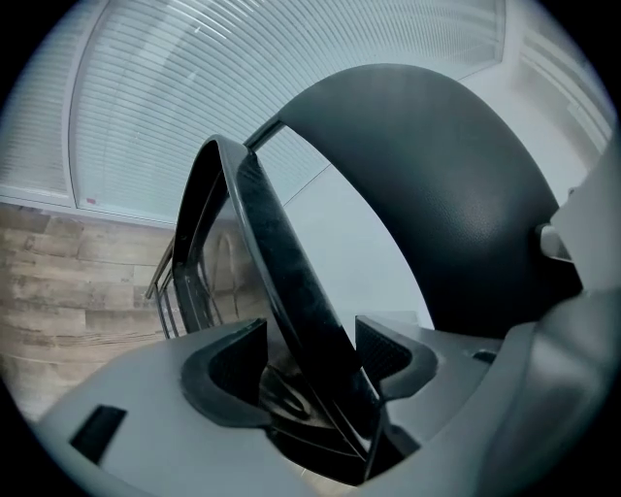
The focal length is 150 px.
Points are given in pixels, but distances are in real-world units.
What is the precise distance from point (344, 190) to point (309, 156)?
0.26 meters

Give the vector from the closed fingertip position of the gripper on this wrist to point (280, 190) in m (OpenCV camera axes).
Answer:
(-0.186, -0.396, 0.721)

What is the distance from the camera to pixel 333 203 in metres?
0.81

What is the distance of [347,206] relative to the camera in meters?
0.76

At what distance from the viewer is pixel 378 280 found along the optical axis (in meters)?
0.68

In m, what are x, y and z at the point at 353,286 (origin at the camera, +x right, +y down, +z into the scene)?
(0.233, 0.212, 0.764)

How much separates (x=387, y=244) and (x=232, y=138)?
2.697ft

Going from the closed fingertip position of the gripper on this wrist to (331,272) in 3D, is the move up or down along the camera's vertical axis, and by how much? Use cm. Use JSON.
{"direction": "down", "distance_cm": 9.0}

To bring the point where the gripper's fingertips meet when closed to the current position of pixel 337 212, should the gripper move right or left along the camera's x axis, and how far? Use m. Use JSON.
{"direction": "right", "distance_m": 0.140}

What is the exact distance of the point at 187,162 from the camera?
0.45 metres

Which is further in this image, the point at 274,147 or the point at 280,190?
the point at 280,190

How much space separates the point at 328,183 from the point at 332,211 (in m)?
0.17

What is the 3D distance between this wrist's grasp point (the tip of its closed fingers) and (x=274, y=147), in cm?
71.0

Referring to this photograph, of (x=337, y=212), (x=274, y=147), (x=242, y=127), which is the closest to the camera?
(x=242, y=127)

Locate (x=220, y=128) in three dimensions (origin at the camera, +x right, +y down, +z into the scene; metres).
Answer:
(-0.338, -0.449, 0.406)

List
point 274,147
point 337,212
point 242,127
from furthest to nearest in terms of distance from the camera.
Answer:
point 337,212 → point 274,147 → point 242,127

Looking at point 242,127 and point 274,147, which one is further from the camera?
point 274,147

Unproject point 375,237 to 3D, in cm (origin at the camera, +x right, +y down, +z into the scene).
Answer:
(31.9, -5.3, 69.2)

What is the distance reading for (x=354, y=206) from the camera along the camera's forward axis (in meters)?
0.74

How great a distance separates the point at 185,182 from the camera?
20.19 inches

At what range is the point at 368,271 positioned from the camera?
71.7 centimetres

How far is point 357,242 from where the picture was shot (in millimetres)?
746

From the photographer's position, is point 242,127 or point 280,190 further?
point 280,190

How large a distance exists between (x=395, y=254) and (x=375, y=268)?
117 millimetres

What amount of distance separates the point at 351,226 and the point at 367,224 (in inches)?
3.30

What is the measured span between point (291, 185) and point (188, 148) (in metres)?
0.56

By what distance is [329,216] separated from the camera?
0.83m
